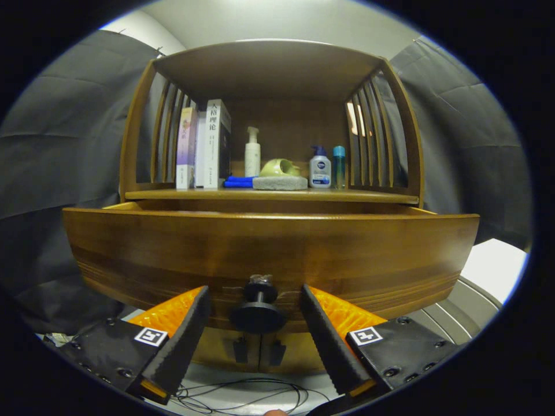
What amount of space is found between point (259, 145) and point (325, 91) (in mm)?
319

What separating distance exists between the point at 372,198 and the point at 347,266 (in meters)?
0.17

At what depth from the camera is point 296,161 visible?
23.64 inches

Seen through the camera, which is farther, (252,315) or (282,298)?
(282,298)

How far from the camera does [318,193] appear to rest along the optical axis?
0.882 ft

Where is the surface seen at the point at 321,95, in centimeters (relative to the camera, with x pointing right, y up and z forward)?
(16.0, 43.9, 52.6)

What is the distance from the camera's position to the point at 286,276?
141mm

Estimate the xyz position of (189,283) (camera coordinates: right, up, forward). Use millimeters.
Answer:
(-76, -76, 140)

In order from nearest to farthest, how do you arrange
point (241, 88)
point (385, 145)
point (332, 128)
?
1. point (385, 145)
2. point (241, 88)
3. point (332, 128)

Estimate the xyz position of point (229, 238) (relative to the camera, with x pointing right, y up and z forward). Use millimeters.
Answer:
(-35, -26, 135)

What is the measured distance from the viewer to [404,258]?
14.5cm

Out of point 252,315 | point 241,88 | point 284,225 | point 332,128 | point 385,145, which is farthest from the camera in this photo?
point 332,128

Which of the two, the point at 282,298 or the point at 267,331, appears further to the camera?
the point at 282,298

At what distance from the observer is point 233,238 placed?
13.5 centimetres

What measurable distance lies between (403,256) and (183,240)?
19.6cm

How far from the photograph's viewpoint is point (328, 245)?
5.46 inches

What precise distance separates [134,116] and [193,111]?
0.17 metres

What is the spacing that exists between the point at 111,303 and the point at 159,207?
84.7 cm

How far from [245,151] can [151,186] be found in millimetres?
270

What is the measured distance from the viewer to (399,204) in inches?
11.09

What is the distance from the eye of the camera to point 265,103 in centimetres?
57.5

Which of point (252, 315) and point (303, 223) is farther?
point (303, 223)

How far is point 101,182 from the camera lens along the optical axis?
0.56m
